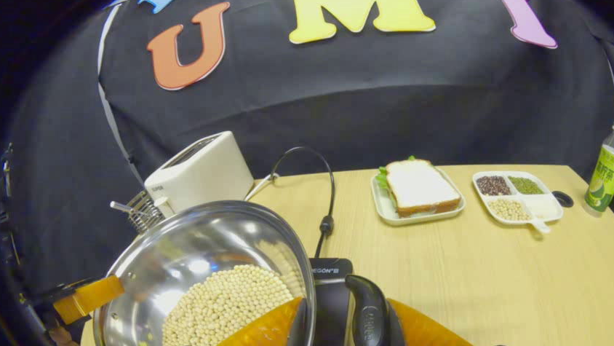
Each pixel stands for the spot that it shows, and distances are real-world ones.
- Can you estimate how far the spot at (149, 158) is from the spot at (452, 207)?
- About 0.894 metres.
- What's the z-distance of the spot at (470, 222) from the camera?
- About 0.296 metres.
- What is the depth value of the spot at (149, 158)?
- About 0.701 metres.
